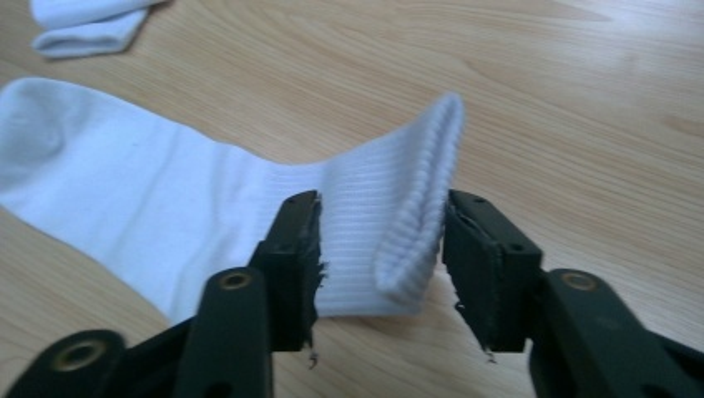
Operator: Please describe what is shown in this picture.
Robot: A black two-fingered gripper is positioned around the raised cuff of a white sock lying on a light wooden surface, with a folded white fabric item at the upper left.
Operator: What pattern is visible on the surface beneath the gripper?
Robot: Wood grain
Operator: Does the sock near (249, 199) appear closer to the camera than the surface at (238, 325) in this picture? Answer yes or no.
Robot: No
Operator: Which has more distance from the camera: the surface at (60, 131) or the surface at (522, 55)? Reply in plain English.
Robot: Looks like the surface at (60, 131).
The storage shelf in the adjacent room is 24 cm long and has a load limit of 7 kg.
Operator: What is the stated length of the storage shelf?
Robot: The storage shelf is stated to be 24 cm long.
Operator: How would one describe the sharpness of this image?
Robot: Slightly soft and blurry
